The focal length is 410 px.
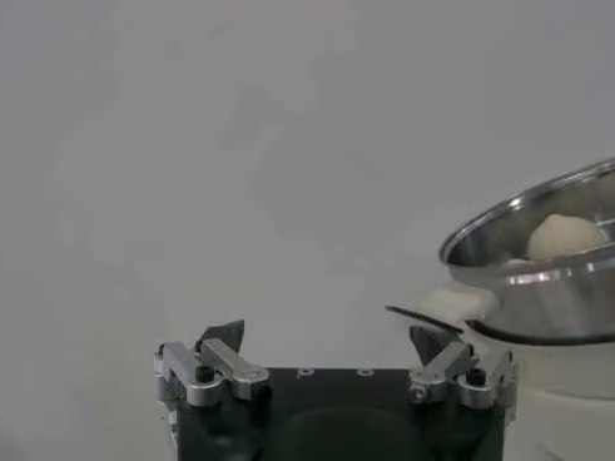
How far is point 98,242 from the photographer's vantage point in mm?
625

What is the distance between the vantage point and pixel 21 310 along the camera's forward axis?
0.626 m

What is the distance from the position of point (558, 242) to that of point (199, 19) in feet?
1.844

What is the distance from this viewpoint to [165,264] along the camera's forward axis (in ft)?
2.080

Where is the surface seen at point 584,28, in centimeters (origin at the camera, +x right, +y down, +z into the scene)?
(44.3, -32.3, 66.4)

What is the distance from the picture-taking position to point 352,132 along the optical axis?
0.633m

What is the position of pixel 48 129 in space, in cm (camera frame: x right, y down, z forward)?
(-38.3, -14.8, 60.5)

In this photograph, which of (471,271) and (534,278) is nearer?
(534,278)

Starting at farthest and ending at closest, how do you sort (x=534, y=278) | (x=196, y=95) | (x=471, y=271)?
(x=196, y=95)
(x=471, y=271)
(x=534, y=278)

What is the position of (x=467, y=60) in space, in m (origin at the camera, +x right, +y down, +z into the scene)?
(0.247, -0.261, 0.641)

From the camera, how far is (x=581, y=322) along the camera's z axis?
31.5 centimetres

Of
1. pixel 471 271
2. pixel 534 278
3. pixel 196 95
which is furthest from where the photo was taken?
pixel 196 95

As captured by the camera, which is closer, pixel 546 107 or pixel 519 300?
pixel 519 300

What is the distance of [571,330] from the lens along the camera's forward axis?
321mm

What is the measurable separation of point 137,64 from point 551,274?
59.4 cm

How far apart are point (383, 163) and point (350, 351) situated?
304mm

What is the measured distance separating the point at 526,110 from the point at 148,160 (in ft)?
1.952

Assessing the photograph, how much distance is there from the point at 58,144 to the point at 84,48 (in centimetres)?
14.5

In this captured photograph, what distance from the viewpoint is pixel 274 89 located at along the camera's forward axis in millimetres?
620

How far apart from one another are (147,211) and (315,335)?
325 millimetres

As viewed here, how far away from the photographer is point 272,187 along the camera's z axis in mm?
634

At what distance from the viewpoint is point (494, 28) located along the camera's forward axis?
64.1 cm

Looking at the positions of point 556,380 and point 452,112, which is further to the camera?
point 452,112
